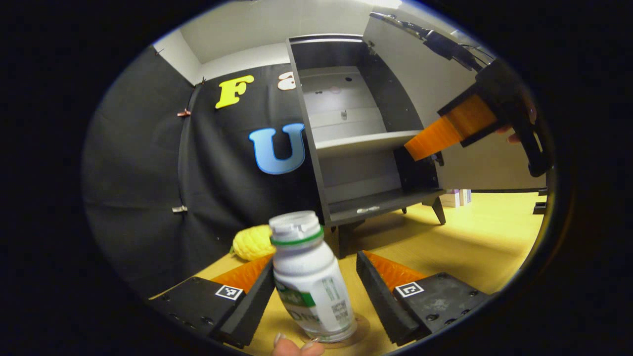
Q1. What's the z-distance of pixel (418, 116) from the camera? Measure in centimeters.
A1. Maybe 39.7 centimeters.

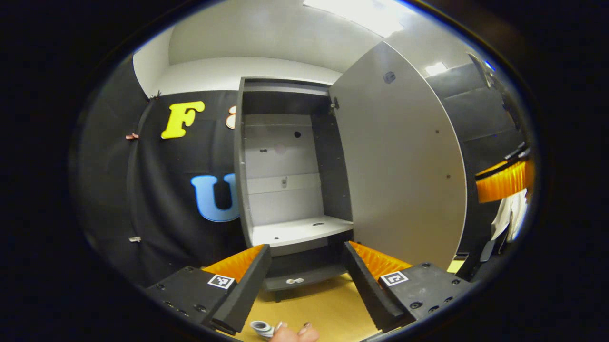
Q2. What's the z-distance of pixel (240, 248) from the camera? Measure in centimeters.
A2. Maybe 75.3 centimeters.

